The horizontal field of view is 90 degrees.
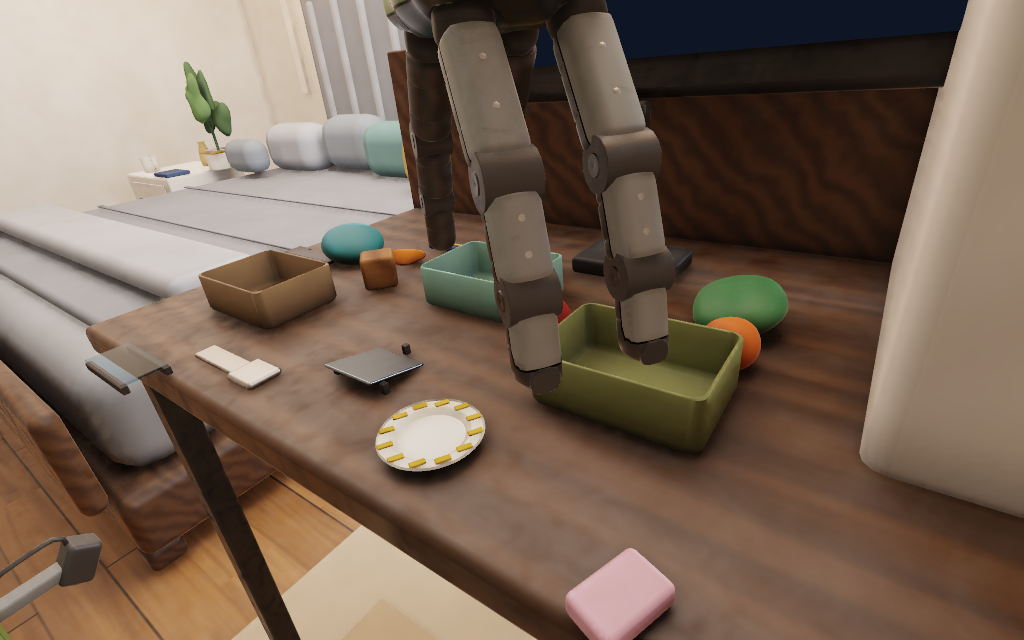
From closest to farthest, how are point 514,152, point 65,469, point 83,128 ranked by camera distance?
1. point 514,152
2. point 65,469
3. point 83,128

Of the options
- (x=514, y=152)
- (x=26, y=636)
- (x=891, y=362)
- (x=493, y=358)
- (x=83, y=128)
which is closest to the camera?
(x=514, y=152)

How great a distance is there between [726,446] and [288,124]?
3.122 meters

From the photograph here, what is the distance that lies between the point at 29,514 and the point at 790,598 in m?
1.895

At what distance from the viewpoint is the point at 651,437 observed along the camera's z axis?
0.334m

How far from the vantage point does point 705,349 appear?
0.387 meters

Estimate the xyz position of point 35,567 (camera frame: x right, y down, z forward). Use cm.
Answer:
(-115.0, 59.7, 123.2)

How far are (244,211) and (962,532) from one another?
2.340 m

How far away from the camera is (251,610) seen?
1082 millimetres

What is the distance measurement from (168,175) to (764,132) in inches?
129.13

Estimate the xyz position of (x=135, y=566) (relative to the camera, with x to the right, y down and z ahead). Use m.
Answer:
(-0.892, 0.584, 1.209)

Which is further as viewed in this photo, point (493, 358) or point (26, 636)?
point (26, 636)

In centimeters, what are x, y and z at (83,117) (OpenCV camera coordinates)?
(-277.5, -131.1, 330.6)

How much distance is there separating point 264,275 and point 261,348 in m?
0.183

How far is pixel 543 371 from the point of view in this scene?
15.0 cm

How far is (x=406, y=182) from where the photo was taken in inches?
92.75

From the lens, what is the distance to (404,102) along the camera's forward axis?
0.877 metres

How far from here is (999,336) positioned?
9.41 inches

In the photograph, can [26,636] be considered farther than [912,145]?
Yes

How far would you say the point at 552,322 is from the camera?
0.148 meters

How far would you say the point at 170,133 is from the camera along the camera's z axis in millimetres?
3715

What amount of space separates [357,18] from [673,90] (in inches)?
120.08

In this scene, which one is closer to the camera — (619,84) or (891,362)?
(619,84)
